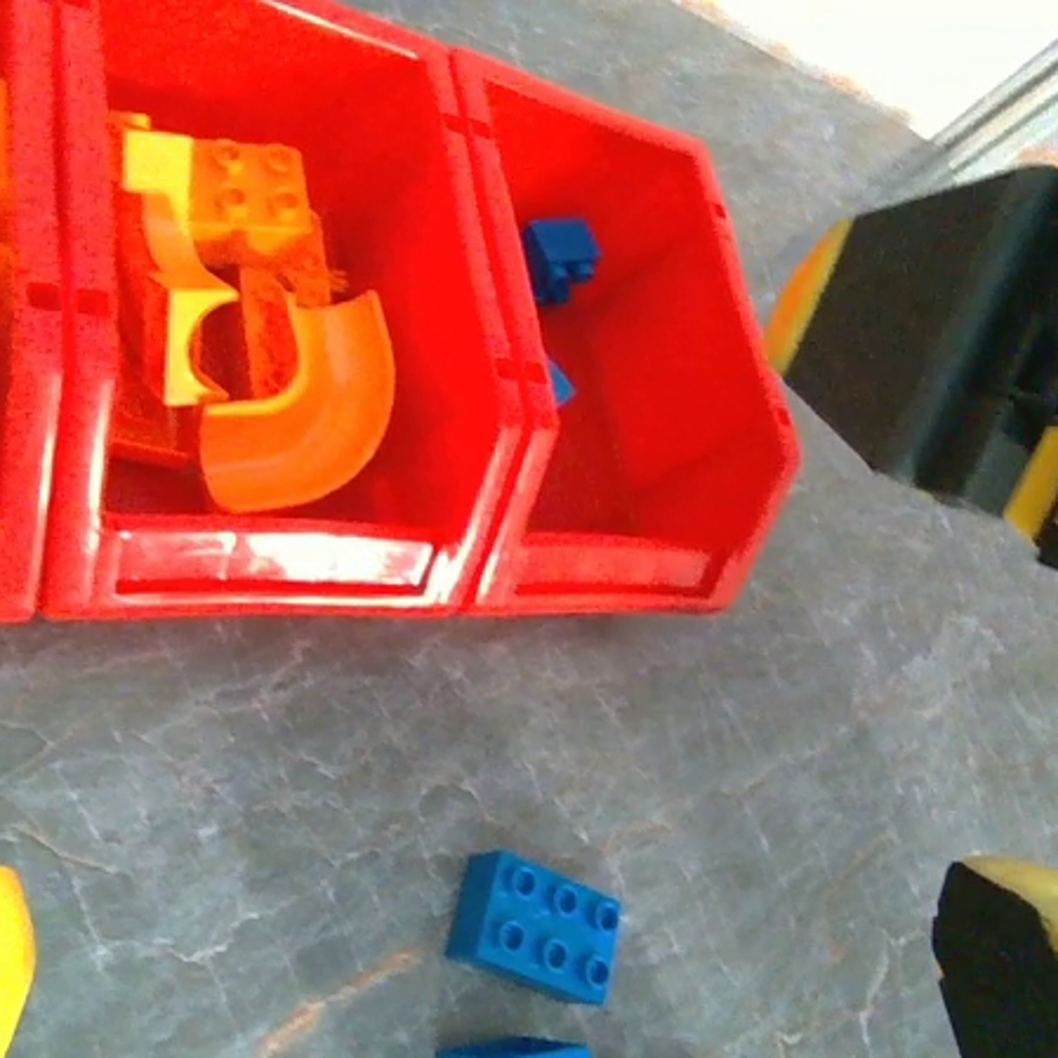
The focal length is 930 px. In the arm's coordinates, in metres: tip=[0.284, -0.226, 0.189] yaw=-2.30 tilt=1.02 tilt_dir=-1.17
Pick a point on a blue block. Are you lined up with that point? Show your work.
Blue block: pixel (531, 924)
Spot straight below the gripper: (86, 957)
Gap right in the image ≈ 0.121 m
Gap up in the image ≈ 0.010 m
Image right, in the arm's axes = (cos(yaw), sin(yaw)) = (cos(-2.30), sin(-2.30)) = (-0.666, -0.746)
Image up, in the arm's axes = (-sin(yaw), cos(yaw)) = (0.746, -0.666)
Move = gap right * image right + gap up * image up = 0.121 * (-0.666, -0.746) + 0.010 * (0.746, -0.666) = (-0.073, -0.097) m
Goal = tip + move = (0.284, -0.226) + (-0.073, -0.097) = (0.211, -0.323) m
Length of the move = sqrt((-0.073)^2 + (-0.097)^2) = 0.121 m
Lined up (within 0.02 m)? 0.121 >= 0.02, so no
